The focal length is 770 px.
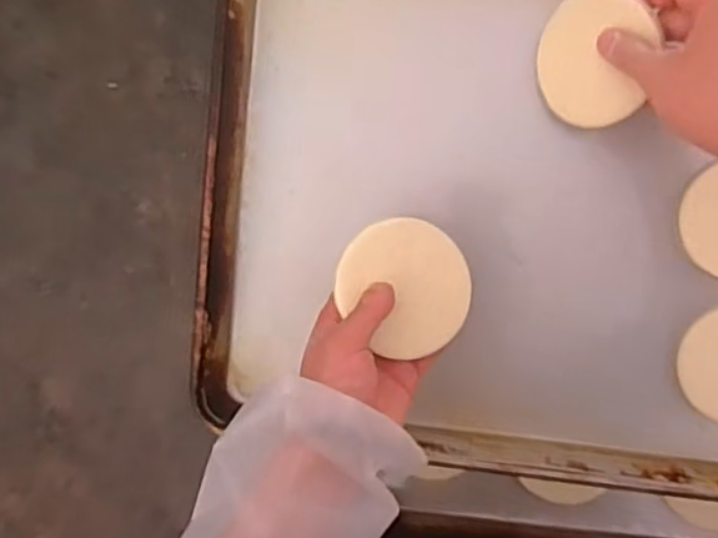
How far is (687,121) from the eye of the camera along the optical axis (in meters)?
0.469

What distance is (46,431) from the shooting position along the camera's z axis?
5.356 ft

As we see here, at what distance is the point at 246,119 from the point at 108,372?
1093 millimetres

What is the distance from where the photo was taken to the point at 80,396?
5.275 feet

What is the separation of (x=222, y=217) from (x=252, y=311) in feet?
0.299

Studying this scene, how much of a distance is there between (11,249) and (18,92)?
12.43 inches

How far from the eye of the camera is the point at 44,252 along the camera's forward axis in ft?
5.295

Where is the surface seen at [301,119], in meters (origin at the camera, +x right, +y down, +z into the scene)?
(-0.047, -0.126, 0.660)

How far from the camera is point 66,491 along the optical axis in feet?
5.466

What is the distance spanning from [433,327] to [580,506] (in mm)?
252

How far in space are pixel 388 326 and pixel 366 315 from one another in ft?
0.102

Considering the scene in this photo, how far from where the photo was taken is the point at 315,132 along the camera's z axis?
2.204 feet

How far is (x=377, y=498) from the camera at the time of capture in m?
0.468

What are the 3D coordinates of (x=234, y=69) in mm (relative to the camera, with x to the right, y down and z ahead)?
(-94, -153, 604)

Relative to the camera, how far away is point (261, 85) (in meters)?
0.628

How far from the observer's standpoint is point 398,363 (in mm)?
546

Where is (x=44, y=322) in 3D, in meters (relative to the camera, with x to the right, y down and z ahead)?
(-0.645, 0.113, 1.628)
